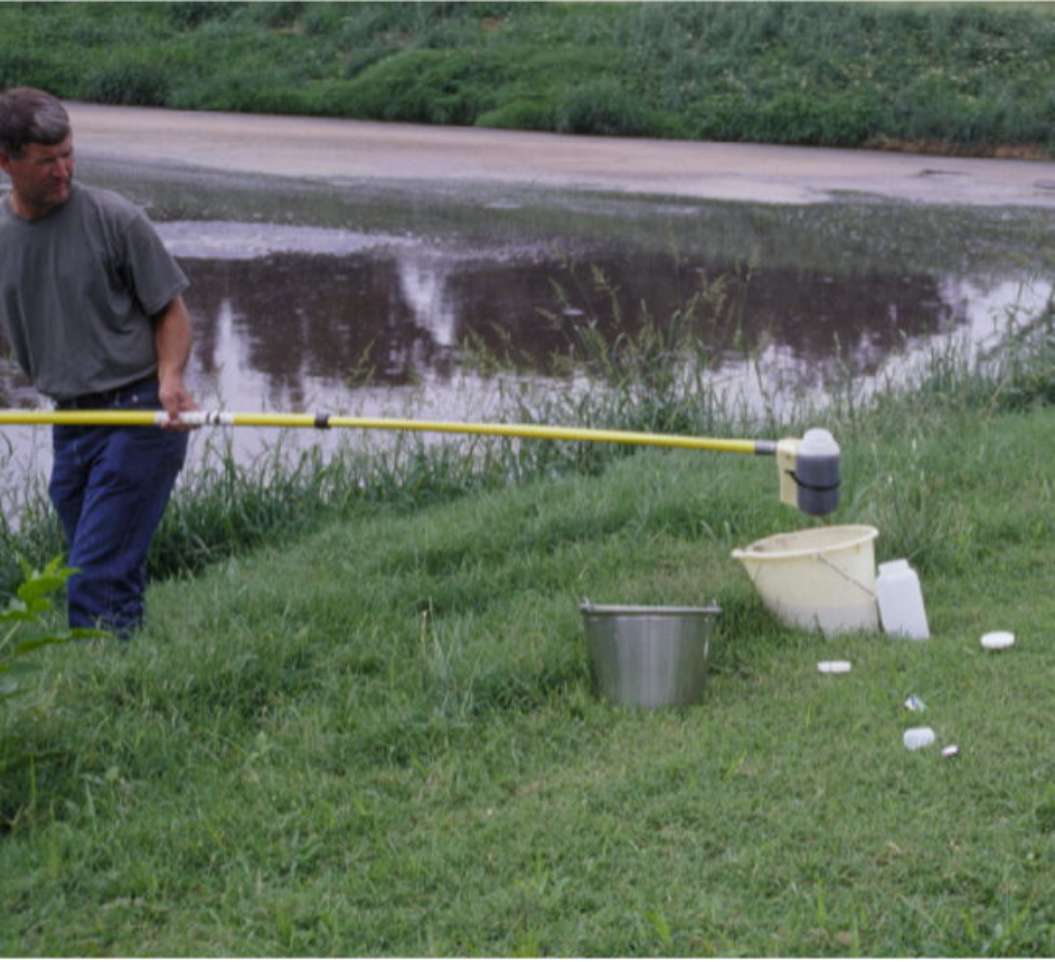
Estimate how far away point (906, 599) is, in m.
3.882
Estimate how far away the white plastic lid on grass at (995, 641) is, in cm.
369.5
